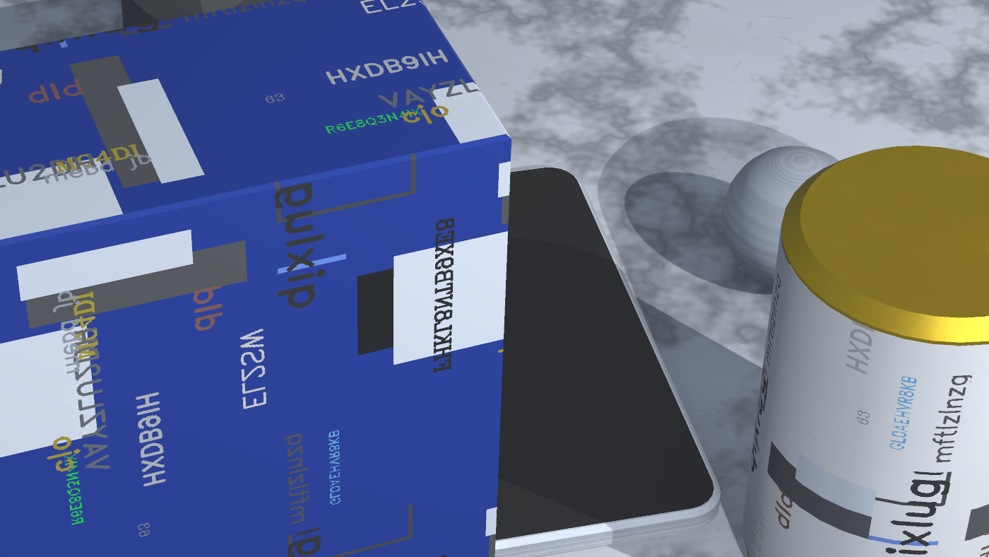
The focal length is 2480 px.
Operator: Say whether the surface at column 18, row 244 is located less than 89 cm from the camera that shot this. Answer in JSON.
Robot: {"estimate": true}
Operator: Okay, the surface at column 73, row 495 versus the surface at column 751, row 276: which one's closer to the camera? Answer in JSON.
Robot: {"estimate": "surface at column 73, row 495"}
Operator: what is distance between the surface at column 364, row 440 and the surface at column 73, row 495
Answer in centimetres. Answer in JSON.
Robot: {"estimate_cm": 5.9}
Operator: Which one is more in the foreground, the surface at column 364, row 440 or the surface at column 830, row 459? Answer in JSON.
Robot: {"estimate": "surface at column 364, row 440"}
Operator: farther from camera: the surface at column 927, row 360 or the surface at column 490, row 168? Answer in JSON.
Robot: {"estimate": "surface at column 927, row 360"}
